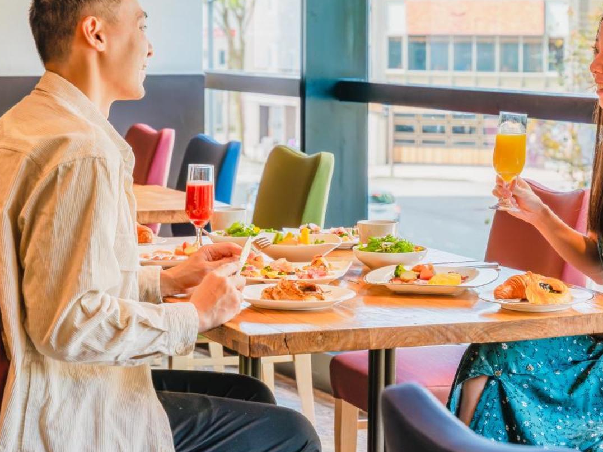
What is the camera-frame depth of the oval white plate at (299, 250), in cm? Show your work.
Opposite edges: (259, 250), (340, 240)
Real span parallel to the image plane ≈ 18.1 cm
Span in the image = √((340 - 259)² + (250 - 240)²) = 82 px
Focal length ≈ 1220 px
Distance = focal length · real span / span in the image = 1220 · 18.1 / 82 = 269.3 cm
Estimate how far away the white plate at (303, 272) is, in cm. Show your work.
Opposite edges: (243, 272), (348, 270)
Real span parallel to the image plane ≈ 21.5 cm
Span in the image = √((348 - 243)² + (272 - 270)²) = 105 px
Distance = focal length · real span / span in the image = 1220 · 21.5 / 105 = 249.8 cm
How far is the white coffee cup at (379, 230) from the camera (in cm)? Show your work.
Opposite edges: (357, 232), (396, 223)
Real span parallel to the image plane ≈ 9.3 cm
Span in the image = √((396 - 357)² + (232 - 223)²) = 40 px
Distance = focal length · real span / span in the image = 1220 · 9.3 / 40 = 283.6 cm
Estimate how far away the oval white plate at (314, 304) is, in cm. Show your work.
Opposite edges: (242, 295), (355, 296)
Real span parallel to the image plane ≈ 20.6 cm
Span in the image = √((355 - 242)² + (296 - 295)²) = 113 px
Distance = focal length · real span / span in the image = 1220 · 20.6 / 113 = 222.4 cm
